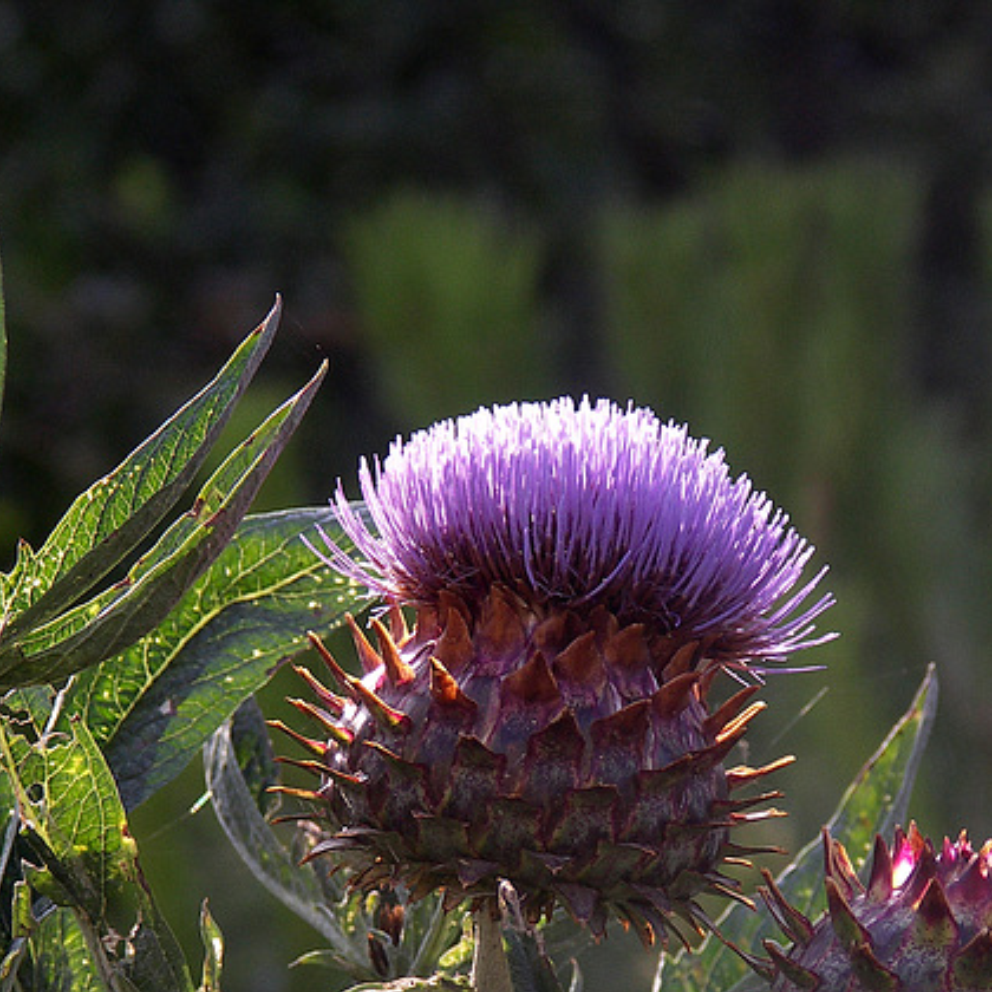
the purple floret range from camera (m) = 0.43
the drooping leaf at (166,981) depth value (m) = 0.36
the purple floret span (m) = 0.08
